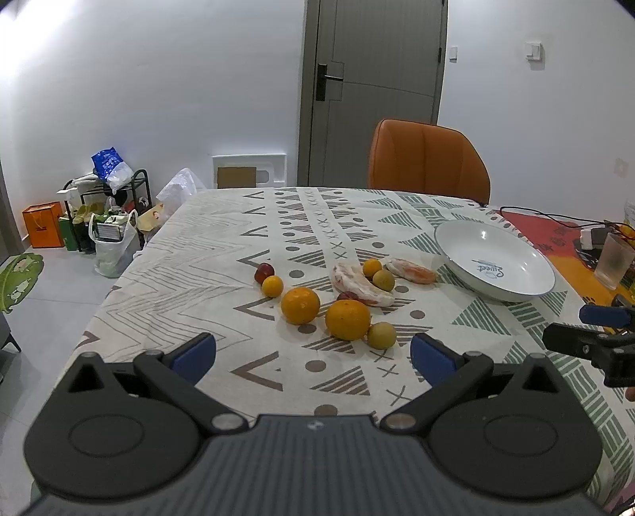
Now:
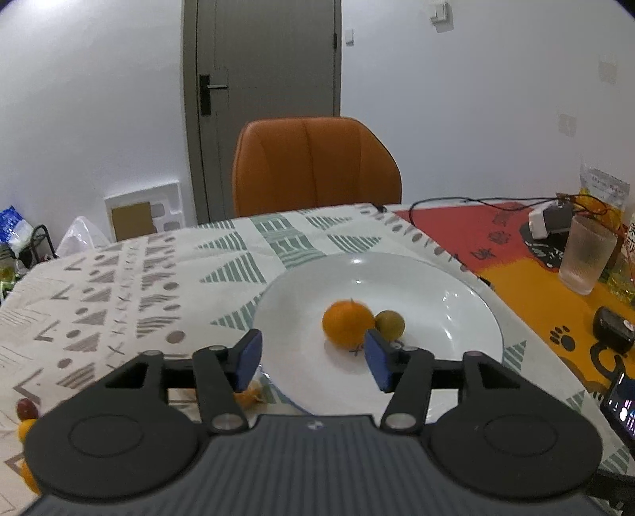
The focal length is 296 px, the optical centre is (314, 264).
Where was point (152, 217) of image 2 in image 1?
[256, 181]
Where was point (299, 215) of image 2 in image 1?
[427, 196]
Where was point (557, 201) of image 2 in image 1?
[603, 225]
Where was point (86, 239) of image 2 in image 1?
[190, 189]
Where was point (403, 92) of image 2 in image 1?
[497, 114]
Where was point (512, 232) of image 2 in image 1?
[567, 241]
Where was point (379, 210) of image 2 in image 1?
[481, 205]
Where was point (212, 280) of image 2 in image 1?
[386, 221]
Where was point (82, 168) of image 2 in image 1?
[194, 126]
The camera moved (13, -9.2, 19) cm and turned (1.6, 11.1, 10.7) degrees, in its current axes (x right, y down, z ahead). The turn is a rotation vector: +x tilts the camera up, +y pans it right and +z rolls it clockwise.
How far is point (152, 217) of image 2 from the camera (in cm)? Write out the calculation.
In image 1: (256, 181)
Lens distortion: too large to triangulate
Estimated depth ≈ 145.4 cm
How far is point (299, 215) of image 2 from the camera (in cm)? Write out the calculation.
In image 1: (427, 196)
Lens distortion: too large to triangulate
Estimated depth ≈ 49.5 cm
